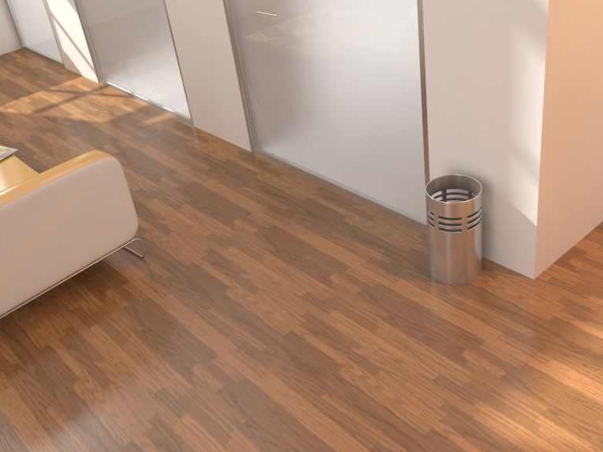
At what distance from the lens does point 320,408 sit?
2.70 metres

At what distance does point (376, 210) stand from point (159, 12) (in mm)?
2185

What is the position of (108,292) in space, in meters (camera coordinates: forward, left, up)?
(3.51, 0.96, -0.33)

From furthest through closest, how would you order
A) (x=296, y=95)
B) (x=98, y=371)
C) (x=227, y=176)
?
(x=227, y=176) > (x=296, y=95) > (x=98, y=371)

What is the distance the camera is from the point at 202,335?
3.15 metres

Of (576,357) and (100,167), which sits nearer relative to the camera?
(576,357)

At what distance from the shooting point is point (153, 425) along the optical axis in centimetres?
275

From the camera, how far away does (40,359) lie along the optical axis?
3.16 meters

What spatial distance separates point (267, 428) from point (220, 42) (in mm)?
2537

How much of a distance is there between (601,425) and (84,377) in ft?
6.81

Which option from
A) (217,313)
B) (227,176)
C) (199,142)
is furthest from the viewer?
(199,142)

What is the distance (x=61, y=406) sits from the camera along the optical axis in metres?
2.90

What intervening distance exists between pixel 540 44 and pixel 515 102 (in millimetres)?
278

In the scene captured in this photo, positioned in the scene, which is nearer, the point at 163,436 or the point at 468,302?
the point at 163,436

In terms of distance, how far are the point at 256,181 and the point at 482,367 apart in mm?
1991

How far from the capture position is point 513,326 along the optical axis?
2.93 m

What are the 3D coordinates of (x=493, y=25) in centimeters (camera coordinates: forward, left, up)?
(269, -76, 79)

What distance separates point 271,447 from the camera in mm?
2580

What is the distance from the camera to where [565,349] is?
9.11 ft

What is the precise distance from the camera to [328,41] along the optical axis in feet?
11.6

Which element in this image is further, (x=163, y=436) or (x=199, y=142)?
(x=199, y=142)

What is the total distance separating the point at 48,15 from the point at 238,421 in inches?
195

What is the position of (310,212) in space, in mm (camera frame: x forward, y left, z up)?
(3892, -53, 78)
